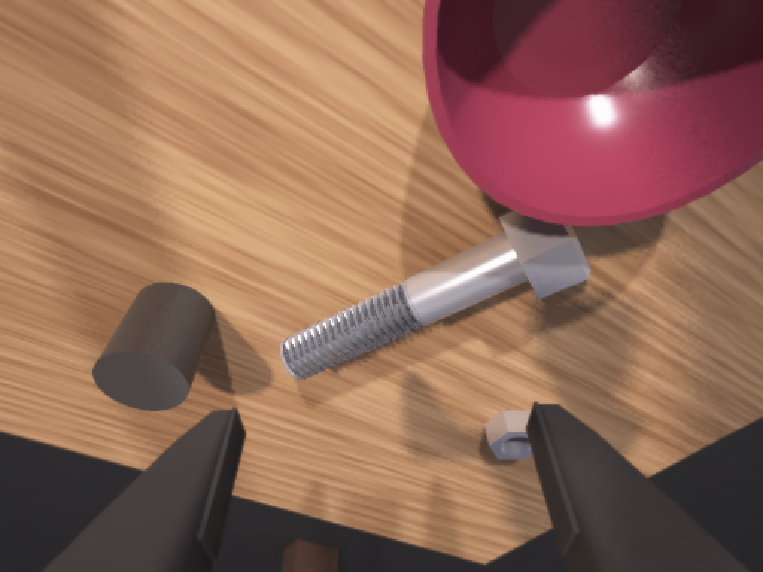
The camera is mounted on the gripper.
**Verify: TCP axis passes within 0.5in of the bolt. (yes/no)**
No

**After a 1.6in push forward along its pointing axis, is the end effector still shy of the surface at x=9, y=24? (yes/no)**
Yes

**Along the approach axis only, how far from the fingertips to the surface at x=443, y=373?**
The surface at x=443, y=373: 3.5in.

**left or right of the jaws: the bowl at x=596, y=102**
For the bowl, it's right.

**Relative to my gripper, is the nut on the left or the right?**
For the nut, it's right.

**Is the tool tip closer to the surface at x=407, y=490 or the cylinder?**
It's the cylinder that's closer.

